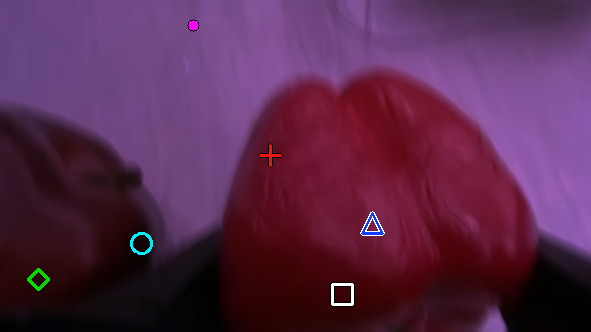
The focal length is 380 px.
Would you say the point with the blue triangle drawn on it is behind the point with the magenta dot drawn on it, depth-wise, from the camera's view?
No

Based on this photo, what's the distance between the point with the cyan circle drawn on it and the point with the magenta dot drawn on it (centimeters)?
12.2cm

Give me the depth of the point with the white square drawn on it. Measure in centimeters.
6.1cm

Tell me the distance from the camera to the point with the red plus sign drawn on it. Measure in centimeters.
7.7cm

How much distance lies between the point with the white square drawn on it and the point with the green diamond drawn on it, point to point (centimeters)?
5.6cm

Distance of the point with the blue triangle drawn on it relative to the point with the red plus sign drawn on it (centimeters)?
2.5cm

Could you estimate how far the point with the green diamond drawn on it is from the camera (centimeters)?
7.4cm

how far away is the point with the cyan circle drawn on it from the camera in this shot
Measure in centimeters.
9.2cm

